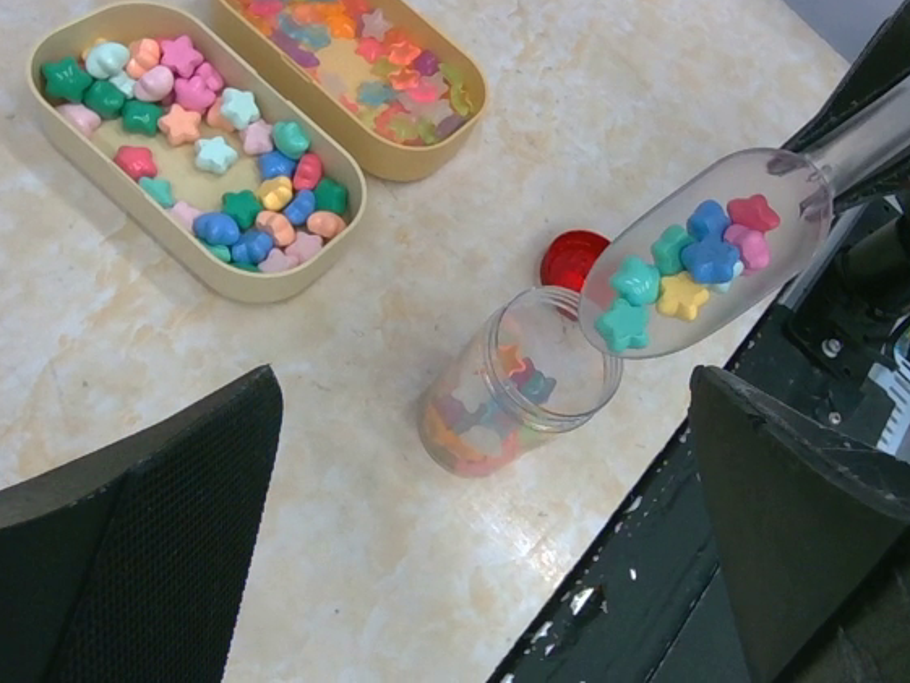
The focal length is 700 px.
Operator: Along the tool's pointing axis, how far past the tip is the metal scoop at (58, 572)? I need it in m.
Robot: metal scoop not found
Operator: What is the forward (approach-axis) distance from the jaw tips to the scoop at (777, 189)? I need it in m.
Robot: 0.140
